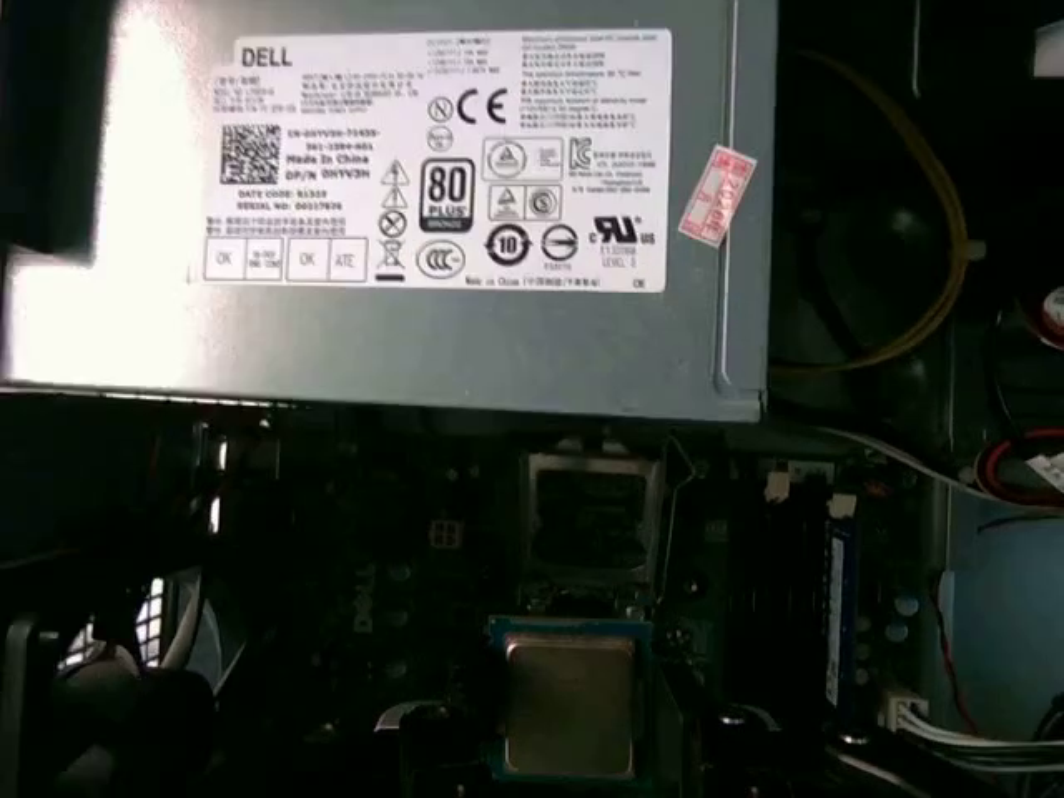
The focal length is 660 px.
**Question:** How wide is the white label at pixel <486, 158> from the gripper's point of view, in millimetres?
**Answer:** I'd put it at 42 mm.

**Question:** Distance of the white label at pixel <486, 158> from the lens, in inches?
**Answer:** Estimated at 4.2 in.

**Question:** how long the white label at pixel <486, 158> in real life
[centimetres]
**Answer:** My estimate is 7.6 cm.

